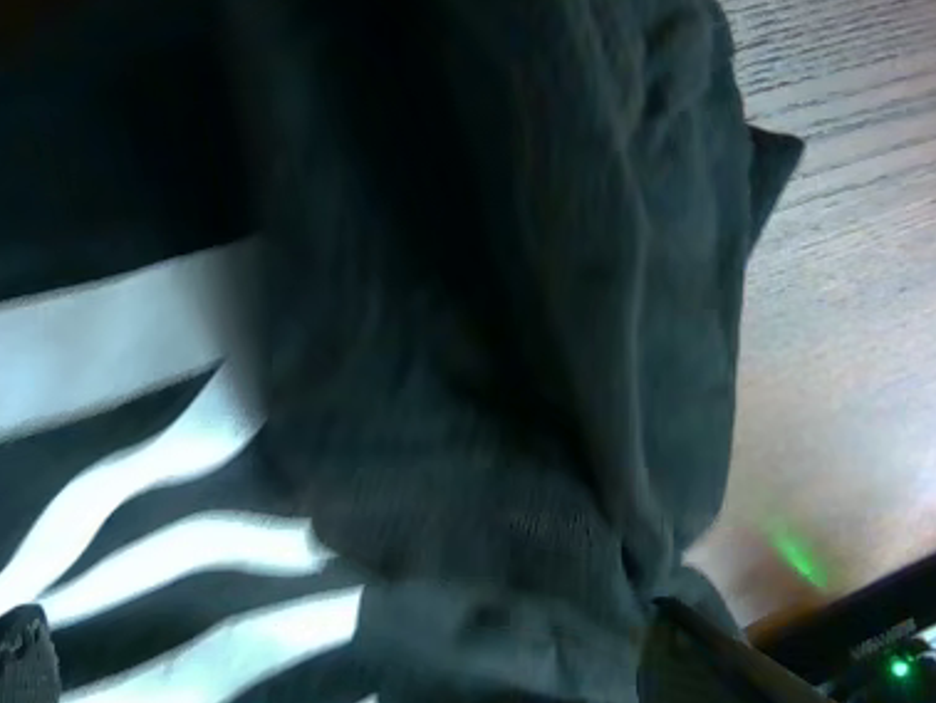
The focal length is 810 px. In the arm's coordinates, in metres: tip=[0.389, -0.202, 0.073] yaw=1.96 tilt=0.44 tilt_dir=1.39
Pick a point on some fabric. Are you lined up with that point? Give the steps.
Fabric: pixel (206, 345)
Spot straight below the gripper: (242, 395)
Gap right in the picture ≈ -0.004 m
Gap up in the picture ≈ 0.010 m
Picture right, in the arm's axes = (cos(yaw), sin(yaw)) = (cos(1.96), sin(1.96)) = (-0.379, 0.925)
Picture up, in the arm's axes = (-sin(yaw), cos(yaw)) = (-0.925, -0.379)
Move = gap right × picture right + gap up × picture up = -0.004 × (-0.379, 0.925) + 0.010 × (-0.925, -0.379) = (-0.008, -0.007) m
Target = tip + move = (0.389, -0.202) + (-0.008, -0.007) = (0.381, -0.209) m
Length of the move = √((-0.008)² + (-0.007)²) = 0.011 m
Lined up (within 0.02 m)? 0.011 < 0.02, so yes
